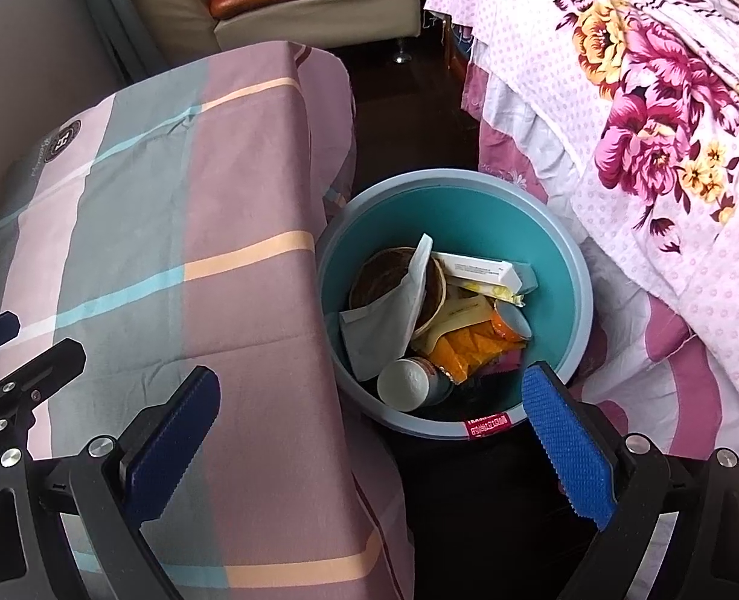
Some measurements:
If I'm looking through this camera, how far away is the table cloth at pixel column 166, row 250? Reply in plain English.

Depth: 25.9 cm.

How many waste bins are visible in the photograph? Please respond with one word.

One

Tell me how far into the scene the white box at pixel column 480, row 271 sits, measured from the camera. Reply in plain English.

About 33.3 cm from the camera.

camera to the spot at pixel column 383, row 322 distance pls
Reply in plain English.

Looks like 33.8 cm.

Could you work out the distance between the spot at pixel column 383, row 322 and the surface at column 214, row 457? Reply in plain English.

My estimate is 19.3 cm.

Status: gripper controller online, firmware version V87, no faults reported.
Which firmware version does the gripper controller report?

Version V87

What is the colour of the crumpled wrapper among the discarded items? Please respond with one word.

Orange

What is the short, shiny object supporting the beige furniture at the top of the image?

It is a metal furniture leg.

